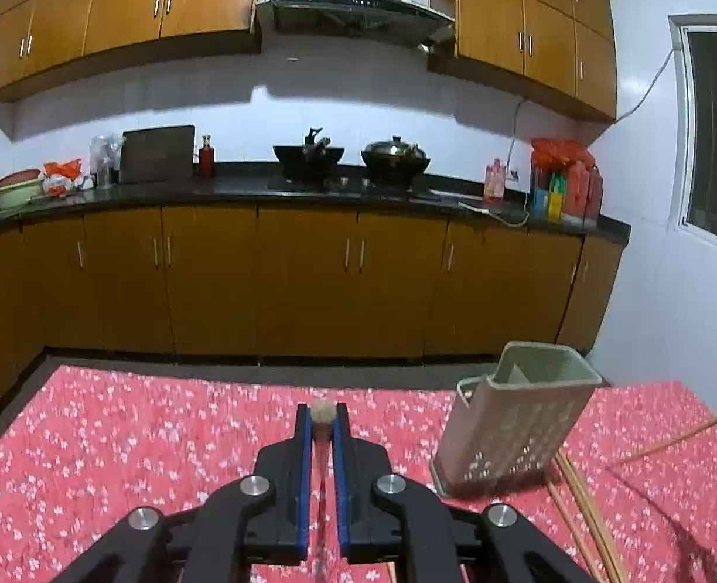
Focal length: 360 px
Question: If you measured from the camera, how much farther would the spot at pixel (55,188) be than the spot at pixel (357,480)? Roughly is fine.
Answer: 128 cm

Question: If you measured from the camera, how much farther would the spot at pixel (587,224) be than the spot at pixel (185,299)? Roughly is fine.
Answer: 36 cm

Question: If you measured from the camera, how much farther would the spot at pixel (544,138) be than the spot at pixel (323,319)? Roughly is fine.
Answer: 42 cm

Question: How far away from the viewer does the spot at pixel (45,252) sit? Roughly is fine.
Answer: 113 cm

